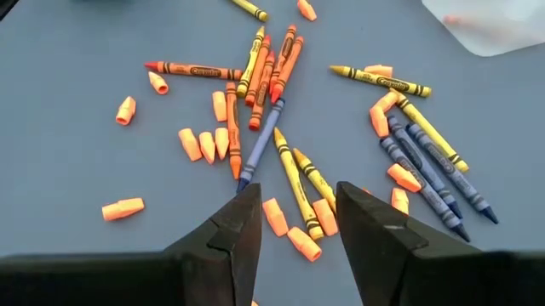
From the camera's view, is it untrue that the yellow crayon located at (292, 171) is not to the left of the orange stub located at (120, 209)? No
From the camera's view, can you rule out the yellow crayon located at (292, 171) being to the left of the orange stub? Yes
Relative to the gripper in the camera image, which side does the blue crayon located at (462, 184) occupy, left or right? Right
If a spotlight crossed the photo starting at the left edge, would it light the blue crayon located at (462, 184) before or after lighting the centre? After
